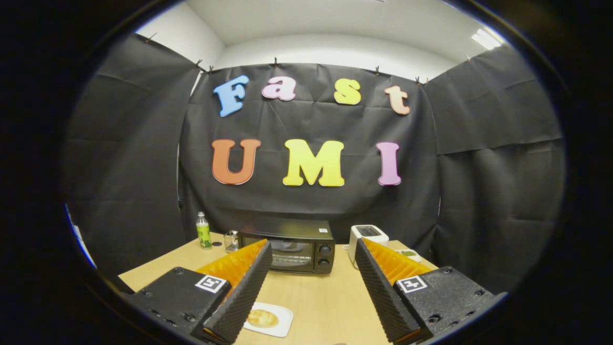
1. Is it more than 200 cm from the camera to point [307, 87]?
no
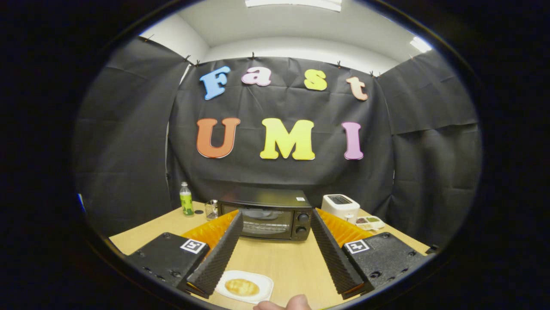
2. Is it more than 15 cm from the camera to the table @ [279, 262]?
yes
